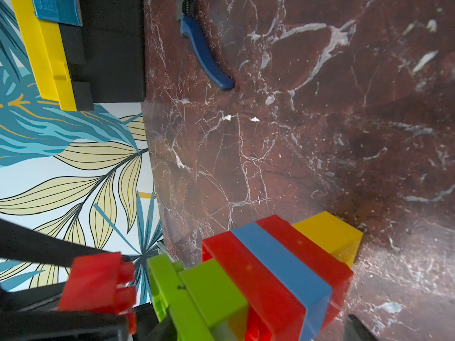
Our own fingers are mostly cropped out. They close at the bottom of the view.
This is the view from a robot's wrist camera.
how far is the lime-green lego brick at (221, 302) away from the gripper tips
No need to be exact. Say it as you would aloud. -> Two centimetres
